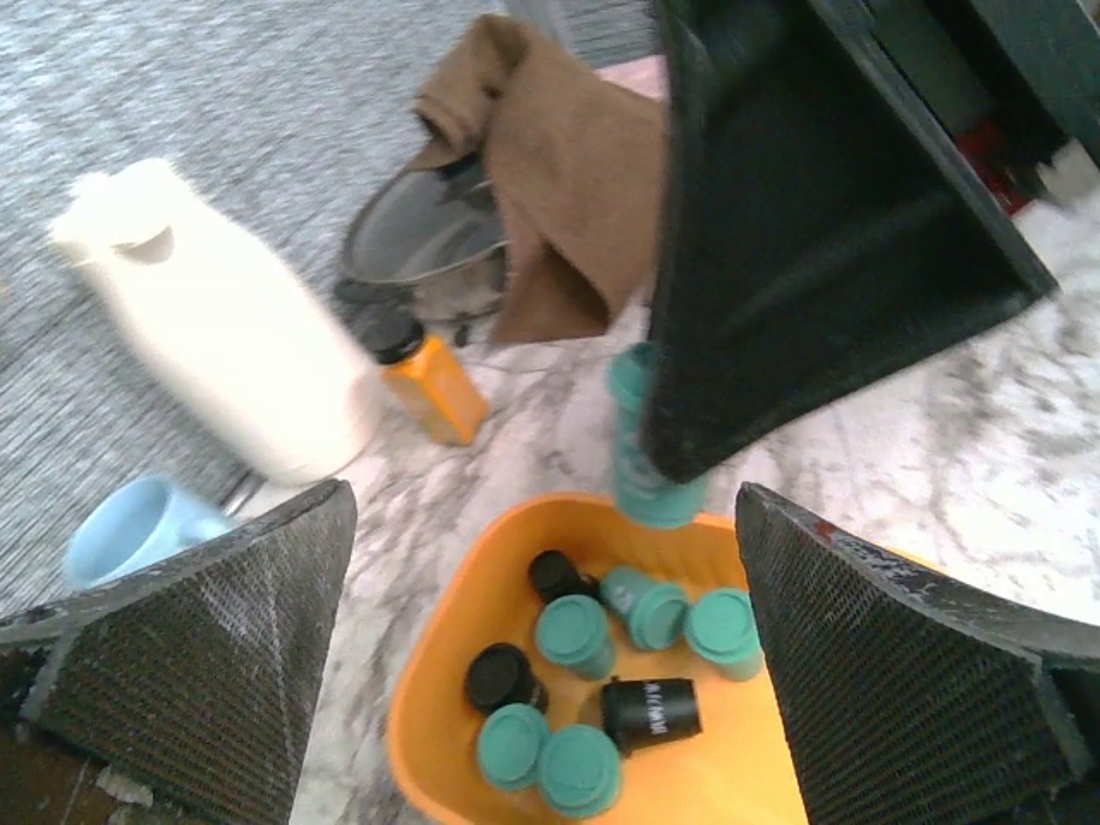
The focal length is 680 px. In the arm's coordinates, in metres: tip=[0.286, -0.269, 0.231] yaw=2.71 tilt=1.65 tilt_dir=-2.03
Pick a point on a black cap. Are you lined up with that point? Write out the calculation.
Black cap: at (502, 679)
Going straight down, the gripper lands at: (726, 782)
Error right in the picture ≈ -0.093 m
Error up in the picture ≈ 0.045 m
Picture right, in the arm's axes = (cos(yaw), sin(yaw)) = (cos(2.71), sin(2.71)) = (-0.908, 0.418)
Picture up, in the arm's axes = (-sin(yaw), cos(yaw)) = (-0.418, -0.908)
Move = error right × picture right + error up × picture up = -0.093 × (-0.908, 0.418) + 0.045 × (-0.418, -0.908) = (0.066, -0.080) m
Target = tip + move = (0.286, -0.269) + (0.066, -0.080) = (0.352, -0.349) m
Distance to move = √(0.066² + (-0.080)²) = 0.104 m
Lined up (within 0.02 m)? 0.104 ≥ 0.02, so no
